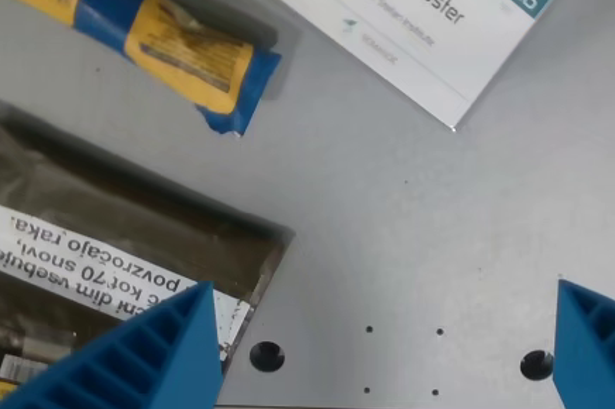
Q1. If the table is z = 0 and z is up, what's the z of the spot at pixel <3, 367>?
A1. ~0.022 meters.

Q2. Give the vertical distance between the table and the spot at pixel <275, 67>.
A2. ~0.016 meters.

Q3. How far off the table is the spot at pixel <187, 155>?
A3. ~0.000 meters.

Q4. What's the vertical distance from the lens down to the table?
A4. ~0.385 meters.

